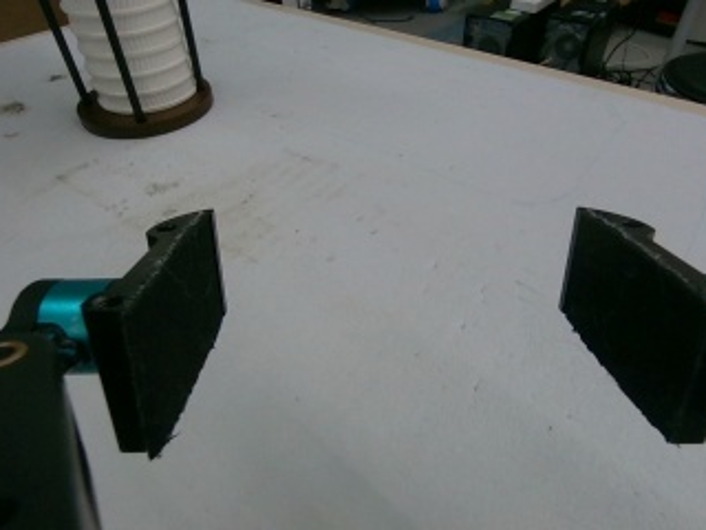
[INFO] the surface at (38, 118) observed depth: 39.8 cm
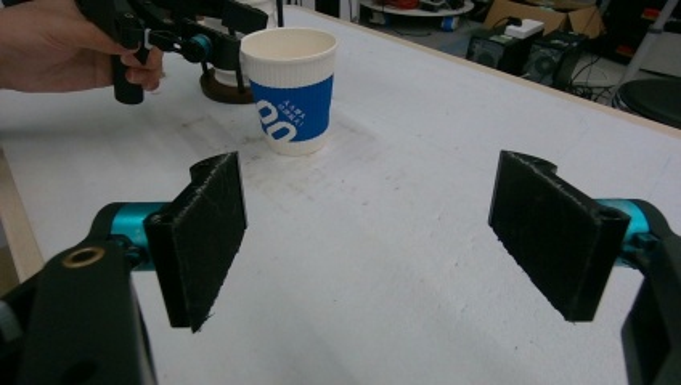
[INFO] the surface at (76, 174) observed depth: 29.1 cm
